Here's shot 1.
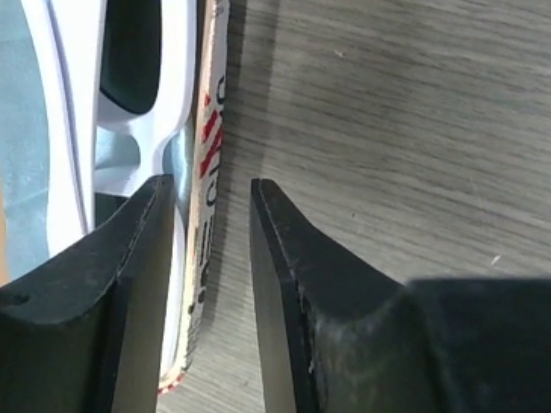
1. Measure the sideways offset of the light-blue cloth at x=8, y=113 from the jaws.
left by 5.2 cm
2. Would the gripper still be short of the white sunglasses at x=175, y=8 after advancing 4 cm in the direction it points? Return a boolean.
false
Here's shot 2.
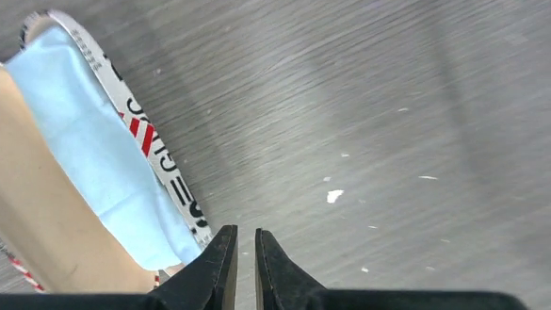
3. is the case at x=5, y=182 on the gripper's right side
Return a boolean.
false
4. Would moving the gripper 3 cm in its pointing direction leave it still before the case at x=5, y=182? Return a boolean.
true
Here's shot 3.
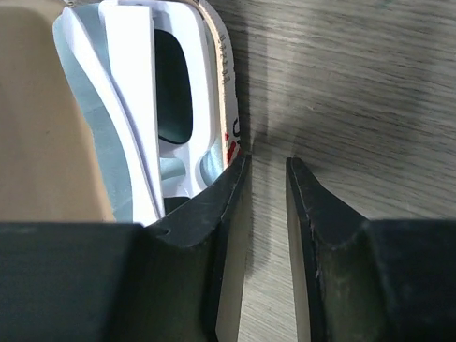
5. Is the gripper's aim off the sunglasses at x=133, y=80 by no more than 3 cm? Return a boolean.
false
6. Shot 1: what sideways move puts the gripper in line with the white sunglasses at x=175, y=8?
left by 0.8 cm
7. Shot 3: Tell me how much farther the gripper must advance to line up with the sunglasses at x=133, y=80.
0.7 cm
